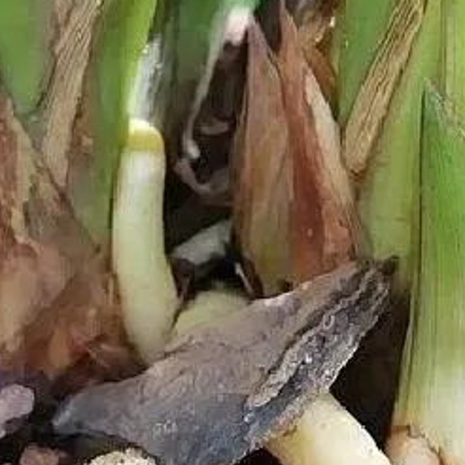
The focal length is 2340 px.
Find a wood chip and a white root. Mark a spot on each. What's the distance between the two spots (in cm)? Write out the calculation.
Wood chip: pixel (231, 388), depth ~ 26.8 cm
White root: pixel (142, 242), depth ~ 29.4 cm
Difference across the image ~ 1.9 cm
Depth difference = 29.4 - 26.8 = 2.6 cm
Straight-line distance = sqrt(difference across the image**2 + depth difference**2) = sqrt(1.9**2 + 2.6**2) = 3.2 cm
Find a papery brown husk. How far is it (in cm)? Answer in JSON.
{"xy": [31, 256], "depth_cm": 29.0}
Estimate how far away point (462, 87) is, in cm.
25.6
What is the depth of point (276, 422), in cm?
26.5
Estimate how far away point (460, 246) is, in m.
0.258
